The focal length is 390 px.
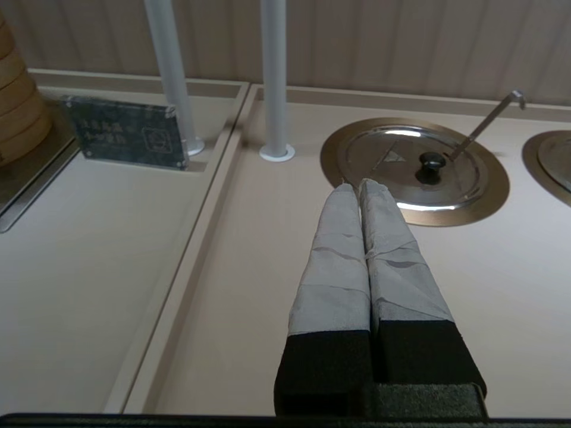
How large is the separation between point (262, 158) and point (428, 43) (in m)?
0.378

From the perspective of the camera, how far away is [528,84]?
0.711m

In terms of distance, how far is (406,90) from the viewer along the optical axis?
75.6 cm

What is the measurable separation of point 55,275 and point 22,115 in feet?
0.928

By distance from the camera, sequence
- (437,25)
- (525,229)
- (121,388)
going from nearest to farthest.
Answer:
(121,388), (525,229), (437,25)

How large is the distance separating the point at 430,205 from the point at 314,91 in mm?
354

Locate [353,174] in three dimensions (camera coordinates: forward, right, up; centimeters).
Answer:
(58.2, 10.5, 6.0)

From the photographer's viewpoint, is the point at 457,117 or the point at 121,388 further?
the point at 457,117

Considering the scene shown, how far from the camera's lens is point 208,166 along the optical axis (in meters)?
0.566

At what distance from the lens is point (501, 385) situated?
0.352 metres

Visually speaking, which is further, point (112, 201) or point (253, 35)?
point (253, 35)

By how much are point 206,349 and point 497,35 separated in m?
0.703

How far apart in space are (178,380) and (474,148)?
1.877 ft

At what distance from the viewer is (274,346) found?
39.2 centimetres

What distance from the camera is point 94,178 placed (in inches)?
23.42

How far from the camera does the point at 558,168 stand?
588mm

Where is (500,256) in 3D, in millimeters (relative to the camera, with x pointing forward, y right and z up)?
(474, 279, -55)

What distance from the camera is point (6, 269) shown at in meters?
0.471

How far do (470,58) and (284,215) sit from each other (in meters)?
0.484

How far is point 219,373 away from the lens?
0.374 metres

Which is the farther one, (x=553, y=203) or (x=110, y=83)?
(x=110, y=83)

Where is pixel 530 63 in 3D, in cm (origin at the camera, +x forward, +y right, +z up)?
(68.4, 46.1, 28.5)

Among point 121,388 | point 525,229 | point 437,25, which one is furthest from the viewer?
point 437,25
